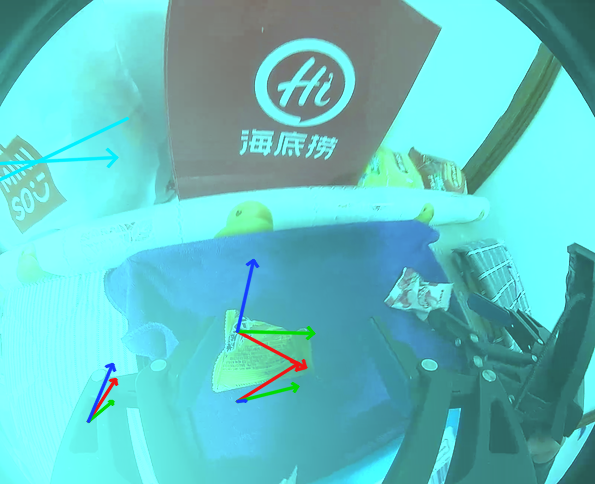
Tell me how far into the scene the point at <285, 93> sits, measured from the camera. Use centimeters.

14.9 cm

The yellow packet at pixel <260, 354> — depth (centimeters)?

13.7 cm

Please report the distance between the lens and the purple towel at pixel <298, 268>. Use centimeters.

22.7 cm

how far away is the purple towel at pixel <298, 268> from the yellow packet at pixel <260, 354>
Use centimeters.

10.6 cm

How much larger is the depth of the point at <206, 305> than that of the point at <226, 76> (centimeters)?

6.4 cm

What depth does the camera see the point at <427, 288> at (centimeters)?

23.6 cm

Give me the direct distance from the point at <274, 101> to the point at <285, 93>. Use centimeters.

1.1 cm

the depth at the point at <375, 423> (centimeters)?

16.0 cm

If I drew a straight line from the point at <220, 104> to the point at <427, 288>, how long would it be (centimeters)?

28.1 cm

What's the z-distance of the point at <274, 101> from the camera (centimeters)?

15.4 cm

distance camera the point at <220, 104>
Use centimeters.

14.4 cm

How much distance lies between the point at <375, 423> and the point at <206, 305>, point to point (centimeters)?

18.9 cm

